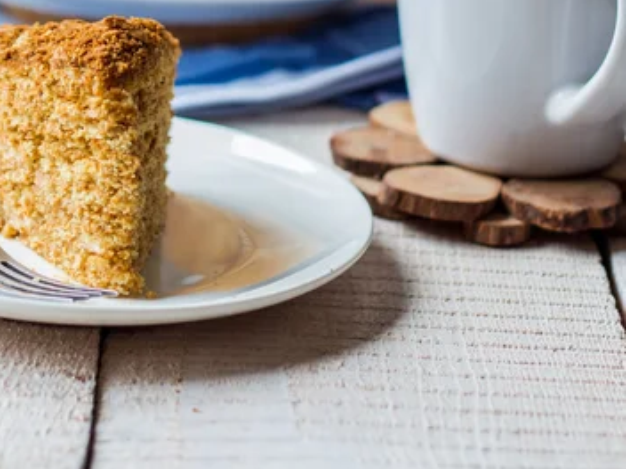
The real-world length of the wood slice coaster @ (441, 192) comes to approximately 4 cm.
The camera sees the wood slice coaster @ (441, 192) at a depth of 71 cm.
